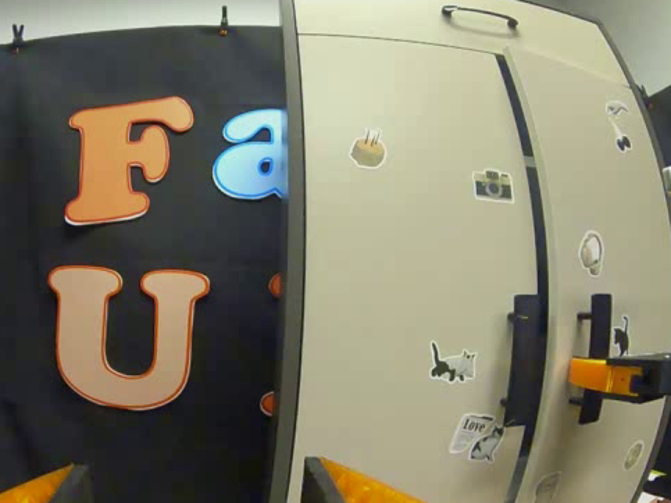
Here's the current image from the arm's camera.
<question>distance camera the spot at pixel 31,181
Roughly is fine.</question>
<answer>775 millimetres, roughly.</answer>
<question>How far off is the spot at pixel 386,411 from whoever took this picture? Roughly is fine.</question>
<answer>It's roughly 426 millimetres from the lens.</answer>
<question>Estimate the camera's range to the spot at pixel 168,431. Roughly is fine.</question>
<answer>That's 768 millimetres.</answer>
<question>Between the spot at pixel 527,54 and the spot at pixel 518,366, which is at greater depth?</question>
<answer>It's the spot at pixel 527,54.</answer>
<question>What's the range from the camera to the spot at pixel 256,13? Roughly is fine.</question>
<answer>Approximately 1131 millimetres.</answer>
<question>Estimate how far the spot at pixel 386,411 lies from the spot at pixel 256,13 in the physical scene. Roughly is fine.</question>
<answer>That's roughly 1229 millimetres.</answer>
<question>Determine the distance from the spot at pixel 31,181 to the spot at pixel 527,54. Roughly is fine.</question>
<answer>Best guess: 967 millimetres.</answer>
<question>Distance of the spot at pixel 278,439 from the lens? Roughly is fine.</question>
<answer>407 millimetres.</answer>
